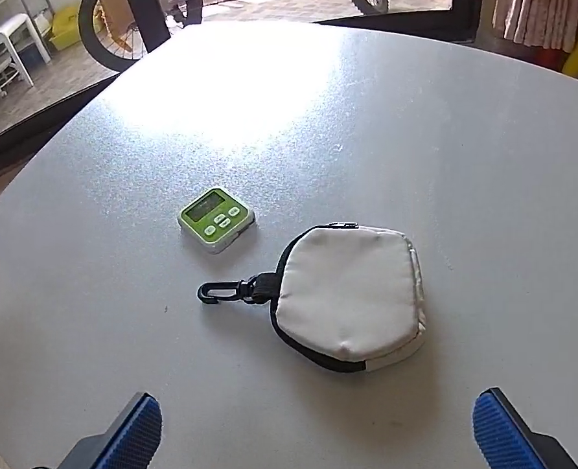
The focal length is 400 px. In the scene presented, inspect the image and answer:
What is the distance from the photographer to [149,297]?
0.783 feet

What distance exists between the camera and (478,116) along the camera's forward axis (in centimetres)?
29.7

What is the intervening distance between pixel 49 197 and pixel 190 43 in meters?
0.293

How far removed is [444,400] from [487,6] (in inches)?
57.56

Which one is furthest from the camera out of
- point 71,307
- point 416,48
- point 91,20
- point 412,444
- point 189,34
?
point 91,20

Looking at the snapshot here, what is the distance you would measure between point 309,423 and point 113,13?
1600mm

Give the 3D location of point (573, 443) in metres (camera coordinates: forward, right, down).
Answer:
(0.138, 0.140, 0.098)

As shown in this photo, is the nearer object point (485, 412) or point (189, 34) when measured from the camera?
point (485, 412)

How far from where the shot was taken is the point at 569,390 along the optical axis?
156 millimetres

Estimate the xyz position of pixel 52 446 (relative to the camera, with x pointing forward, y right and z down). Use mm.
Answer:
(184, -147, 121)

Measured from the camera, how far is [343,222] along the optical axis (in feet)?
0.813

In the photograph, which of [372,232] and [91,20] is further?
[91,20]

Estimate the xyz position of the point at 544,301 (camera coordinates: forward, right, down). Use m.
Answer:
(0.189, 0.144, 0.034)

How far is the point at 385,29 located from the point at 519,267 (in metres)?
1.312

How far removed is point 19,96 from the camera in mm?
1876

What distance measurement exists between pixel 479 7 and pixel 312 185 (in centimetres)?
139.1

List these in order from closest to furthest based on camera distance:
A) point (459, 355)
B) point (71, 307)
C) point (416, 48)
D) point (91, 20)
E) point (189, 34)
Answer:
point (459, 355) → point (71, 307) → point (416, 48) → point (189, 34) → point (91, 20)

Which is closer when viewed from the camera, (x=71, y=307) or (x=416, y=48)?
(x=71, y=307)

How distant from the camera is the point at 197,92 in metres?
0.392

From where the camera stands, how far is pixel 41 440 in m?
0.188

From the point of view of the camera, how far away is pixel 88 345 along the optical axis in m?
0.224

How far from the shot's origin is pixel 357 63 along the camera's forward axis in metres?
0.375

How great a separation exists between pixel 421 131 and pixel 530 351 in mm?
186
